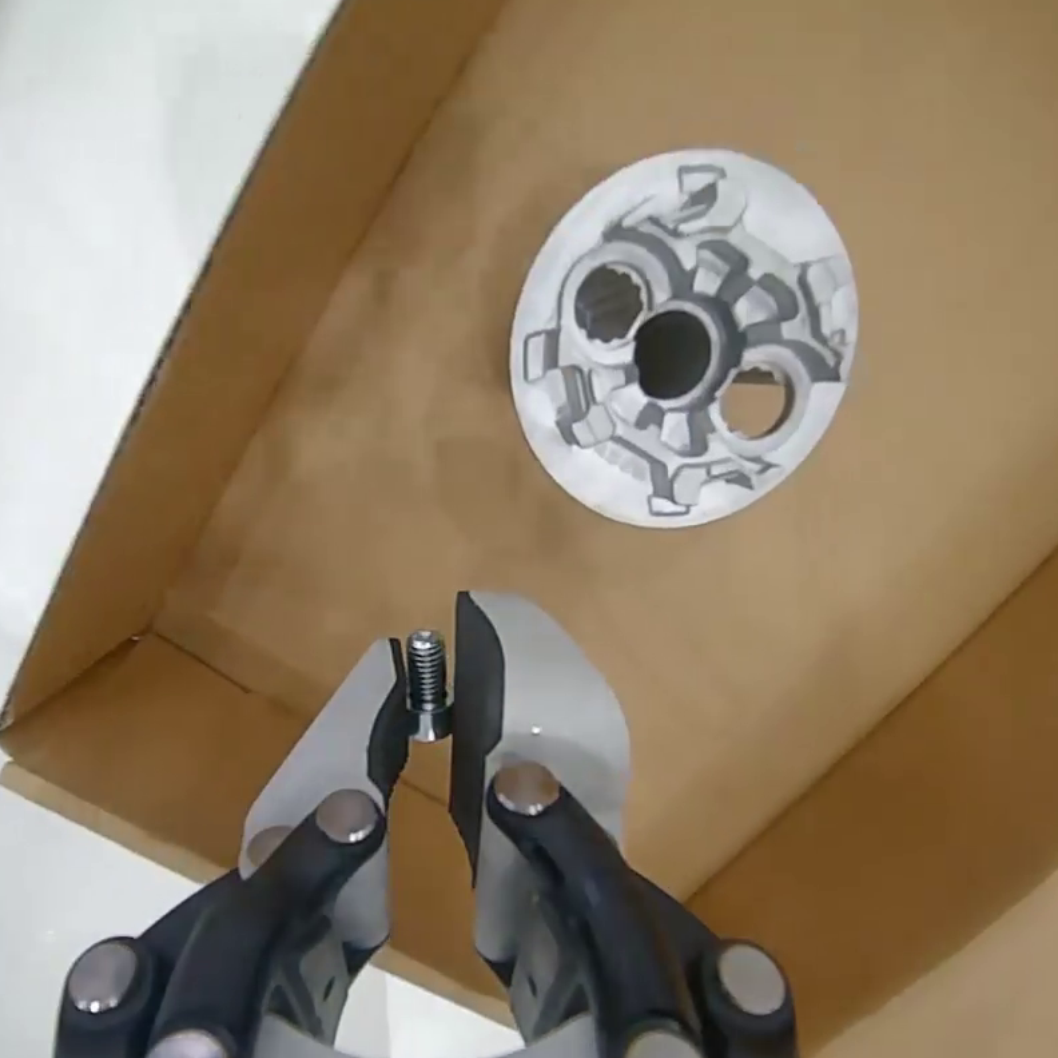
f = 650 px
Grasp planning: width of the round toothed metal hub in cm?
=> Around 5.8 cm, I'd say.
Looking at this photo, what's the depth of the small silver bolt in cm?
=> It's 11.8 cm away.
